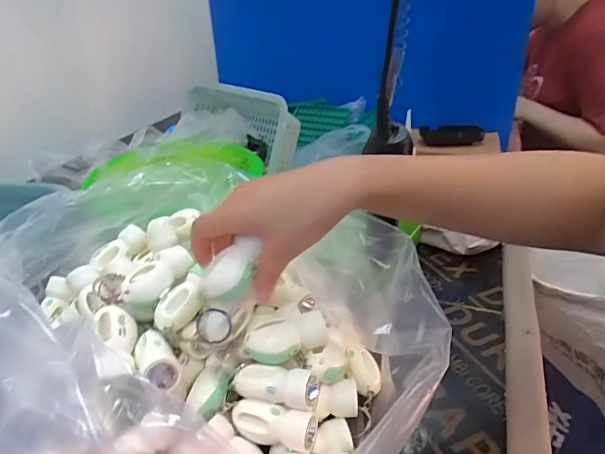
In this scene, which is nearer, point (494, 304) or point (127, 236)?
point (127, 236)

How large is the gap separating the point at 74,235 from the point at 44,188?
20.2 centimetres

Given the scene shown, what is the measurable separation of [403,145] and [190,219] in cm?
22.1

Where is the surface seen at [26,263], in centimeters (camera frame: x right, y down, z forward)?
(-28.0, 3.7, 45.8)

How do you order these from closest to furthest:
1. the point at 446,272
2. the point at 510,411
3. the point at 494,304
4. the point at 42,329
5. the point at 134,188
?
the point at 42,329 < the point at 510,411 < the point at 134,188 < the point at 494,304 < the point at 446,272

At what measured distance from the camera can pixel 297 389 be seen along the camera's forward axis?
0.346m

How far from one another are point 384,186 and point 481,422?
9.46 inches

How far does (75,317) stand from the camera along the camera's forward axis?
417 mm

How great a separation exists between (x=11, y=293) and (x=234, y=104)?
1.886ft

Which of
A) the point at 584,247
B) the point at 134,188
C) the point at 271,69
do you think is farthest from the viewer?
the point at 271,69

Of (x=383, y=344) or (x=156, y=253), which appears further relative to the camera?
(x=156, y=253)

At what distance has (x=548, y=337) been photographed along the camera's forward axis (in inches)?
26.98

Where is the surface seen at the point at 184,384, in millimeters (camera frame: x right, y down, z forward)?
(-101, 135, 386)

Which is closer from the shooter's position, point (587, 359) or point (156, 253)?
point (156, 253)

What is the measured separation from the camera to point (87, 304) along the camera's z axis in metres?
0.414

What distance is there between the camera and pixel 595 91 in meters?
1.029

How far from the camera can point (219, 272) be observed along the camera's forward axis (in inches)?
13.76

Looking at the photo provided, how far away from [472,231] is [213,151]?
0.484 metres

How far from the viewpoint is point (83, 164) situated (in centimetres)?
89.8

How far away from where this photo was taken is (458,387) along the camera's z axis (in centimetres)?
43.5

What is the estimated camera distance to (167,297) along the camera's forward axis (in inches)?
15.24

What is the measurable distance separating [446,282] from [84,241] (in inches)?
17.25

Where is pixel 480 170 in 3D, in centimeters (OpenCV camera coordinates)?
(13.5, -4.2, 34.1)
